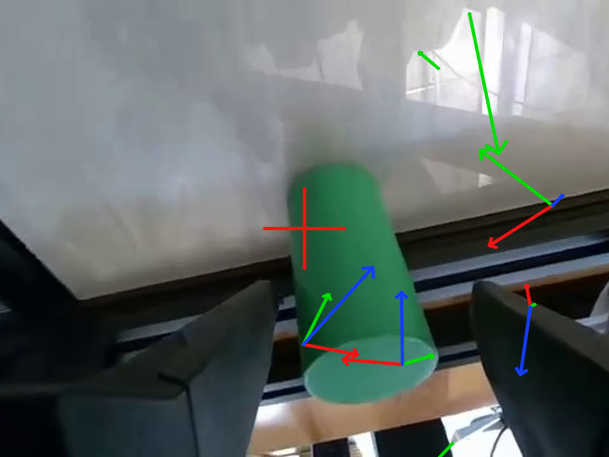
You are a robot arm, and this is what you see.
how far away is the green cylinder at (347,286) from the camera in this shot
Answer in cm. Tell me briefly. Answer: That's 10.1 centimeters.
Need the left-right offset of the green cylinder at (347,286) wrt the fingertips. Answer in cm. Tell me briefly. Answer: 0.9 centimeters left.
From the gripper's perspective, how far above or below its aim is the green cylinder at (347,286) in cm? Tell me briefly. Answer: Go 0.7 centimeters up.
